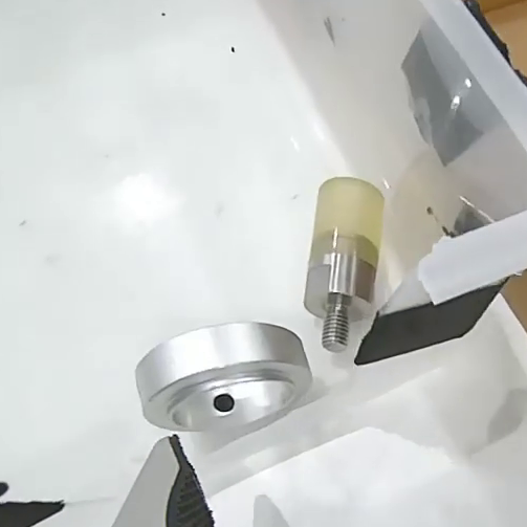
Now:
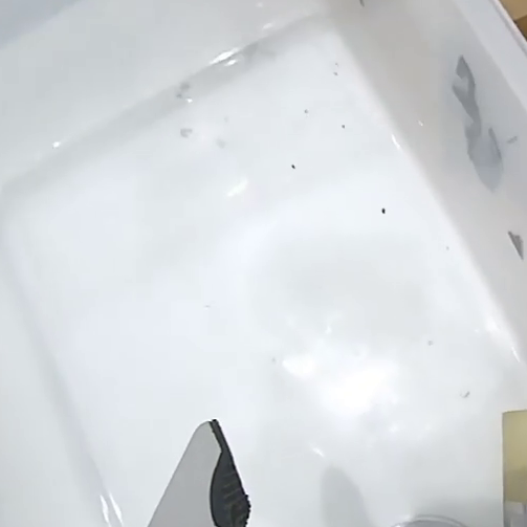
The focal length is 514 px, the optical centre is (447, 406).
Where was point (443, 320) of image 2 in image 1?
[280, 147]
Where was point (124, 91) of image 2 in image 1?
out of view
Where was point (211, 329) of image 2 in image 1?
[49, 141]
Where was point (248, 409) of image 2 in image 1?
[75, 209]
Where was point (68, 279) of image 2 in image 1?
out of view
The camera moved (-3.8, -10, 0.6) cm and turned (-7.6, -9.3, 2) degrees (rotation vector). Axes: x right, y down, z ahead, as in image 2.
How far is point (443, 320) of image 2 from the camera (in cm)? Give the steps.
Same point in image 1: (280, 147)
Lens distortion: small
Corrected for the turn = (280, 147) rotated by (7.6, 9.3, -2) degrees = (349, 73)
Shift in y = 73 - 320 = -247 px
Pixels from centre = 73 - 406 = -333 px
Depth = (focal length · move down - pixels from centre · move ahead) / shift = (514 · (-10) - (-333) · 0.6) / (-247) = (-5140 - (-199.8)) / (-247) = -4940.2 / (-247) = 20.0 cm
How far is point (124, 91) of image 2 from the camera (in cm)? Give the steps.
Same point in image 1: out of view, so can't triangulate
Estimated depth ≈ 21.4 cm
